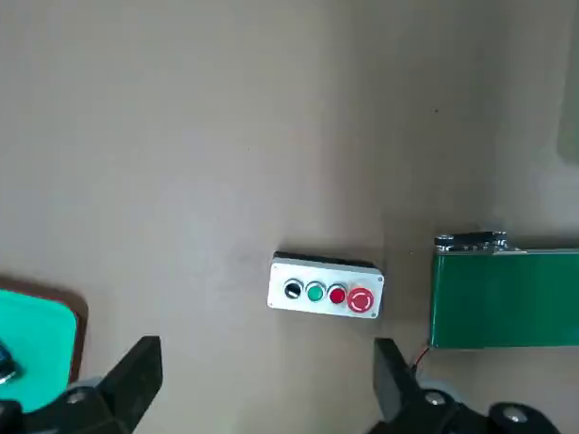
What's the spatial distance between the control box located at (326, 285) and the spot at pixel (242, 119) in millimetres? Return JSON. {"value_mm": 286}
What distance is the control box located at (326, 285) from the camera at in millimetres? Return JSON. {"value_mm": 543}
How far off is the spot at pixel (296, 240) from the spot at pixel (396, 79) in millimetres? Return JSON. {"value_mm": 296}
